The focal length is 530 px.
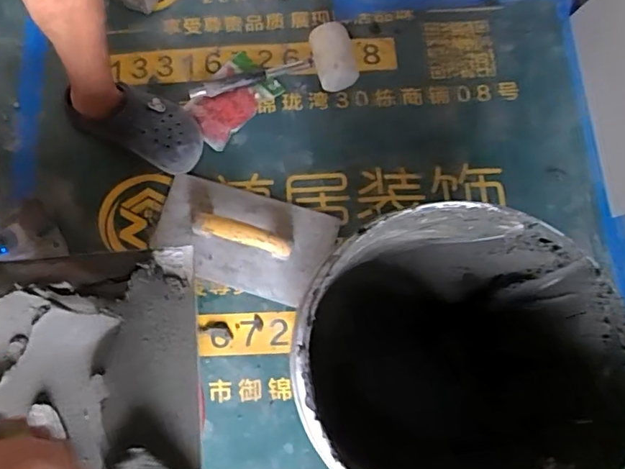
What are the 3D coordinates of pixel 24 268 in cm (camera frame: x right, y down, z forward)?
(-28.7, 3.4, 49.4)

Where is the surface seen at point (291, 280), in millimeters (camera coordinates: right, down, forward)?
(-36, 76, 858)

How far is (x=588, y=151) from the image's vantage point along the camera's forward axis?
3.145 feet

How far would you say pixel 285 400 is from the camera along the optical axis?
82.4 cm

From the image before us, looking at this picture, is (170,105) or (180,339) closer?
(180,339)

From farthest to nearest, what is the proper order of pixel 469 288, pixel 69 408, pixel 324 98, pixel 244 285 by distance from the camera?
1. pixel 324 98
2. pixel 244 285
3. pixel 469 288
4. pixel 69 408

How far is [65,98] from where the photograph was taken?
0.930m

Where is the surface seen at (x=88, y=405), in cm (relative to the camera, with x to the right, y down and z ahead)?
(-20.4, 15.6, 45.5)

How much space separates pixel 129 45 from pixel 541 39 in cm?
73.8

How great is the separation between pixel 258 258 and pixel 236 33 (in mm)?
430

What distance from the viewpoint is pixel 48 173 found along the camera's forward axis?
2.955 feet

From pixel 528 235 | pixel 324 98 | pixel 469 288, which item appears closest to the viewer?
pixel 528 235

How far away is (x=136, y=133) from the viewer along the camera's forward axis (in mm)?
862

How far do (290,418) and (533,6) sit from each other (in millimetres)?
824

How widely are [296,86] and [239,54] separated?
12.4 cm

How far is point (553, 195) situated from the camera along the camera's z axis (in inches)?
35.10

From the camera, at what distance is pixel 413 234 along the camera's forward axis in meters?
0.619

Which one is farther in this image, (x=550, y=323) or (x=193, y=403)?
(x=550, y=323)

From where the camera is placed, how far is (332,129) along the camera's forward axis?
940mm

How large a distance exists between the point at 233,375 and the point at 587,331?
489mm

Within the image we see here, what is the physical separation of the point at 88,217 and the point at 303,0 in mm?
561

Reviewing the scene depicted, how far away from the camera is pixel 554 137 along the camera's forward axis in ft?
3.104

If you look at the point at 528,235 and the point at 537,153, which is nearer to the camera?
the point at 528,235
